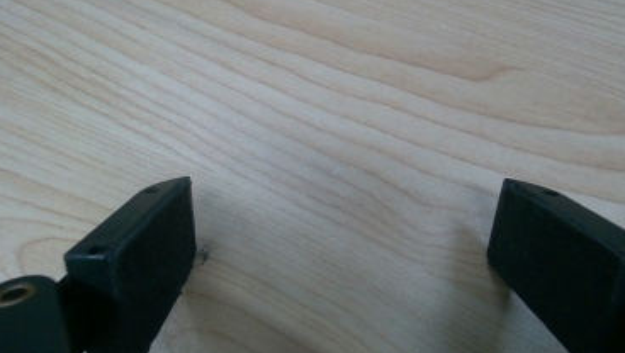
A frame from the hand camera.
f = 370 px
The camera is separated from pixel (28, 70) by 132 mm.
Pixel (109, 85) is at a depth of 129 mm.
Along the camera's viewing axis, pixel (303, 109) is 125 mm out.
